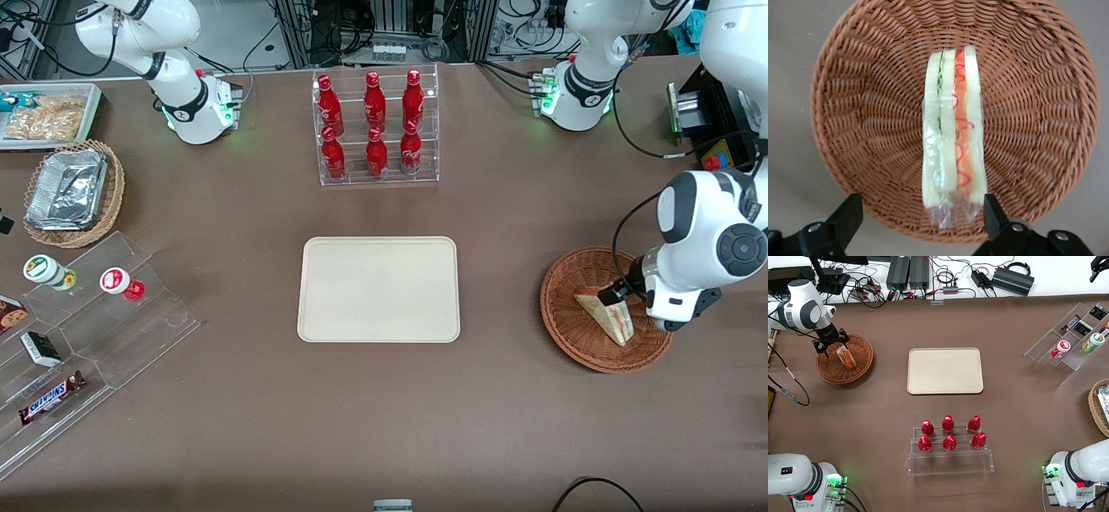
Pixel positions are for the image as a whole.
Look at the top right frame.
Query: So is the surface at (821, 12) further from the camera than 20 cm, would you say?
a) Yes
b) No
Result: a
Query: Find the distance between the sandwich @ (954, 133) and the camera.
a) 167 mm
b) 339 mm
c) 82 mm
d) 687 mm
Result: a
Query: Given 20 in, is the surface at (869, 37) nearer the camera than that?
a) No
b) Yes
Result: b
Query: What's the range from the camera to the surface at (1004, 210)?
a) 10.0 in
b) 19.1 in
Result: a
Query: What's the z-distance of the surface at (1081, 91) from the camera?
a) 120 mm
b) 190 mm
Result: b
